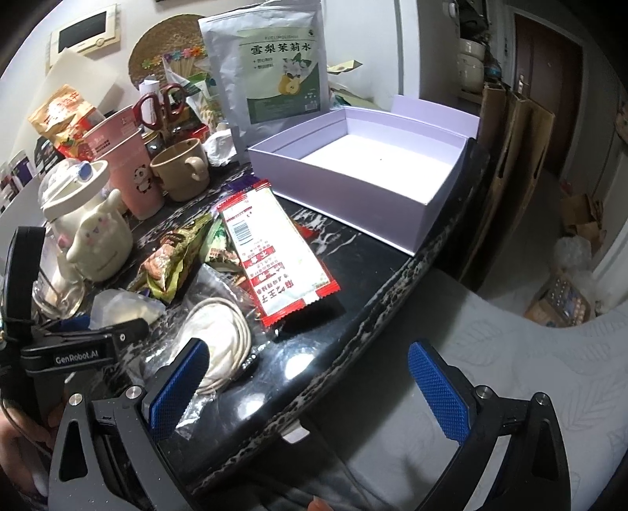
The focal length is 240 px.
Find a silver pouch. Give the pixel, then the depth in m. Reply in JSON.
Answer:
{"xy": [275, 67], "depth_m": 0.264}

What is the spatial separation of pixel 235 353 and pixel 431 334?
40.2 centimetres

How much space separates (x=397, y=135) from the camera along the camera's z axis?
0.33 m

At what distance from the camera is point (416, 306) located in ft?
1.52

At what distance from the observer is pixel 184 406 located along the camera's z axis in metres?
0.08

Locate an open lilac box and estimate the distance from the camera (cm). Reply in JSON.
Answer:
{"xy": [373, 161], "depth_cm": 31.8}

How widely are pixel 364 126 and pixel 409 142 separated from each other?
8.7cm

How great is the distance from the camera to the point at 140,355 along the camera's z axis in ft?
0.57

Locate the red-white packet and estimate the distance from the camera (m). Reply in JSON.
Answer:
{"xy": [275, 252], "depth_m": 0.180}

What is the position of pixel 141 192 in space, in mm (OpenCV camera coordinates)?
(-248, -111, 282)

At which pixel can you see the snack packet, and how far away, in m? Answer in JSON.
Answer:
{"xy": [173, 260], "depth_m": 0.178}

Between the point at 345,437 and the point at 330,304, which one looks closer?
the point at 330,304

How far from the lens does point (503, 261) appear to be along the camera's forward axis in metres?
1.02

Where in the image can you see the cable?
(224,338)

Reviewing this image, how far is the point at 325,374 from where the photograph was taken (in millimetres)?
159

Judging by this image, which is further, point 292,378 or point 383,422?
point 383,422

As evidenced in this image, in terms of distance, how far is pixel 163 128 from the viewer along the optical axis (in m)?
0.28

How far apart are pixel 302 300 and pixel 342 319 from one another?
3.9 cm

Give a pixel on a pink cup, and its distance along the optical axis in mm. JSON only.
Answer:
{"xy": [126, 165], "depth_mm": 239}

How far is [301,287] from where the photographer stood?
6.52 inches

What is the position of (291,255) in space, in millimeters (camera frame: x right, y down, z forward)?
(-13, -9, 176)

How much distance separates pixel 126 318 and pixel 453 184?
1.292 feet

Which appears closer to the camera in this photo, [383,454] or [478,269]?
[383,454]
